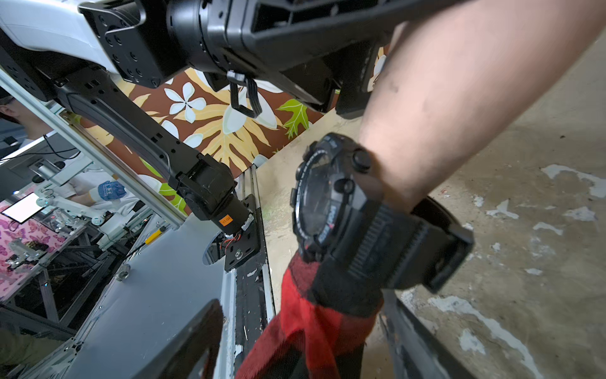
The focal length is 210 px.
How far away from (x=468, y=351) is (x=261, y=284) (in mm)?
243

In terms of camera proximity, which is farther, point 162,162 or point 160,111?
point 160,111

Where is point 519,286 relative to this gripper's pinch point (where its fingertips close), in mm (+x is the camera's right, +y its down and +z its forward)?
(162, 17, 62)

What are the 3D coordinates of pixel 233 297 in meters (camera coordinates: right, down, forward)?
(-0.104, 0.154, 0.322)

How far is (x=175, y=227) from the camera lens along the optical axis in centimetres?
69.3

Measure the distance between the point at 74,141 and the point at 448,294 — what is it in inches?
32.81

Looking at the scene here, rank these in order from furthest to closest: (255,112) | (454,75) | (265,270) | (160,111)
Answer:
(160,111) → (265,270) → (255,112) → (454,75)

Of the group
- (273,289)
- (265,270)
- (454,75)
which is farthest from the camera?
(265,270)

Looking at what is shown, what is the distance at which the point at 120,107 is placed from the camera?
0.32m

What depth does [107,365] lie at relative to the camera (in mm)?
391

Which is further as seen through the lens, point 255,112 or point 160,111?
point 160,111

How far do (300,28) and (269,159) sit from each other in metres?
0.61

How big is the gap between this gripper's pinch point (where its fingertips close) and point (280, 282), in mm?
215

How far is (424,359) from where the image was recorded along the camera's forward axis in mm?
64

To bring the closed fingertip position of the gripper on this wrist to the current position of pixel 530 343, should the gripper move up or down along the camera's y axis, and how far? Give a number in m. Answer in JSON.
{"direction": "down", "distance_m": 0.042}

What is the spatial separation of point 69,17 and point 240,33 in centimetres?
23.1

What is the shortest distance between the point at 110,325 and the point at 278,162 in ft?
1.79

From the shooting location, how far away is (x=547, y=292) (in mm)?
148

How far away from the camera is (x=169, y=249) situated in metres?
0.61

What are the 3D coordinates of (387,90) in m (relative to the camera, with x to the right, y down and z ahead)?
(0.033, -0.035, 0.081)

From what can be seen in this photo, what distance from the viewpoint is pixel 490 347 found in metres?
0.15

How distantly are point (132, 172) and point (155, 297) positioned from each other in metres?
0.36

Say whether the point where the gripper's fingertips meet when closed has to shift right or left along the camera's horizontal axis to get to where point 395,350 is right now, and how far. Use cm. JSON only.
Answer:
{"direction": "right", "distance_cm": 3.7}

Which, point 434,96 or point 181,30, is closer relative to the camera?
point 434,96

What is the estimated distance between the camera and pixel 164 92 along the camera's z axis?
580 mm

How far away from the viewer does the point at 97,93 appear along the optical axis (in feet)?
0.99

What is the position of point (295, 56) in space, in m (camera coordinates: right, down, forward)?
(-0.003, -0.050, 0.086)
